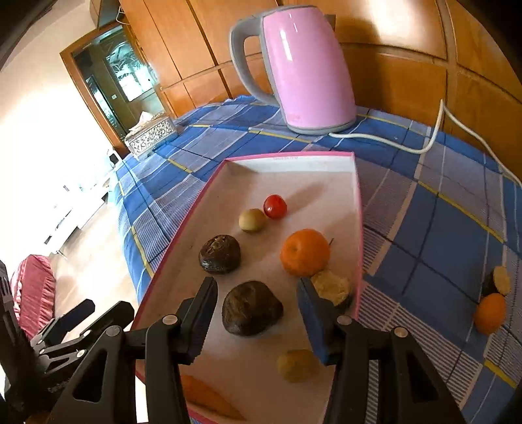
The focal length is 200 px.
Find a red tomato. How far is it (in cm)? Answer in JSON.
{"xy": [275, 206], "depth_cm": 21.2}
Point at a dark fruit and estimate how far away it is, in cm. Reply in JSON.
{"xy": [252, 308], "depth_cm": 14.2}
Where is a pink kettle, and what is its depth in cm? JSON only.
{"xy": [303, 65], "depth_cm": 23.1}
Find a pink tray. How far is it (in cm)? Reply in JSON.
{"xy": [358, 208], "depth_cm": 17.4}
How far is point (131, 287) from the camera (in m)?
1.03
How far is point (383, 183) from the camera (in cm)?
21.3
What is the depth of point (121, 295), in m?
1.02
